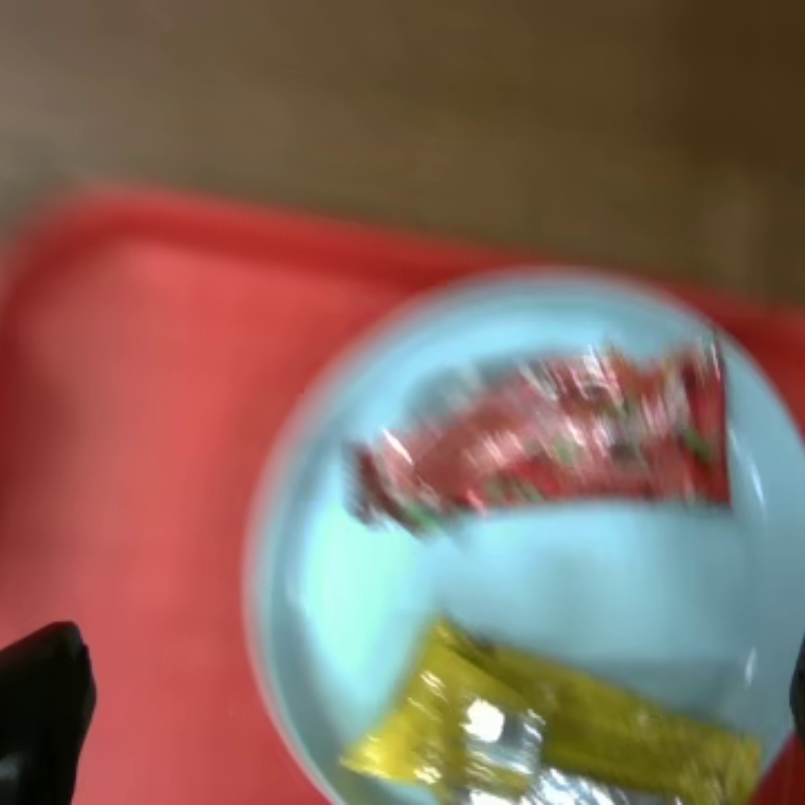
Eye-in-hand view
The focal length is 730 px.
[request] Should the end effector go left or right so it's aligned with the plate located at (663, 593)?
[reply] right
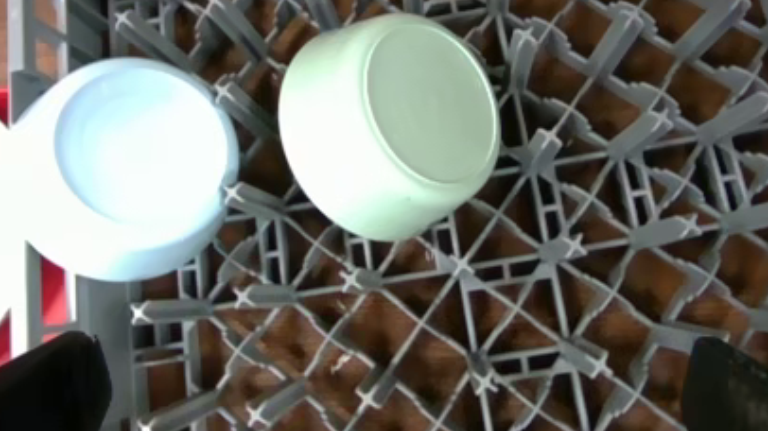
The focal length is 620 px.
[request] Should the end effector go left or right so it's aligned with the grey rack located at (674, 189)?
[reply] right
